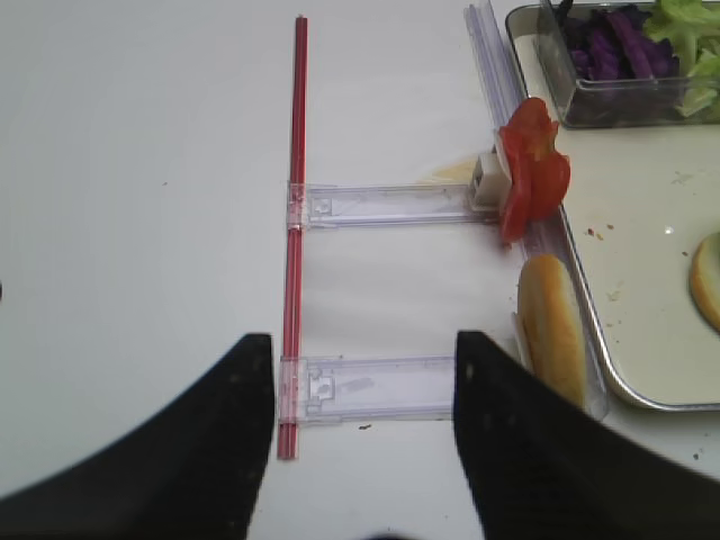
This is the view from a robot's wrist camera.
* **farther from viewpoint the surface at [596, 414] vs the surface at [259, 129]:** the surface at [259, 129]
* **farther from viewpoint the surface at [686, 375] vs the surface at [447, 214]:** the surface at [447, 214]
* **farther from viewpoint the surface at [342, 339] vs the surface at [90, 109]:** the surface at [90, 109]
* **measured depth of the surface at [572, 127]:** 45 cm
